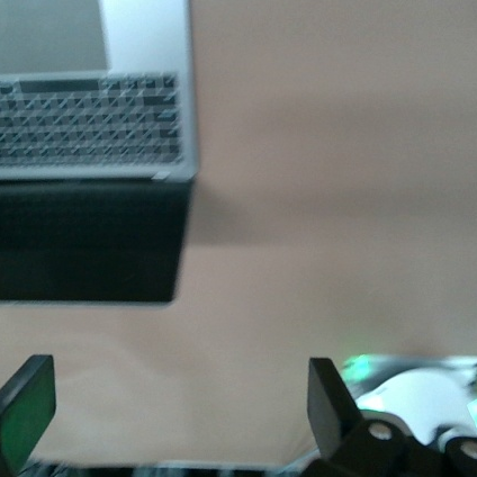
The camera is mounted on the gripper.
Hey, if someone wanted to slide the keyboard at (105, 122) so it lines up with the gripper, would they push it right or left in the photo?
right
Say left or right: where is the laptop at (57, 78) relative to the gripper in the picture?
left
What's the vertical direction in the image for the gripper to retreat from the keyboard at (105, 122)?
down
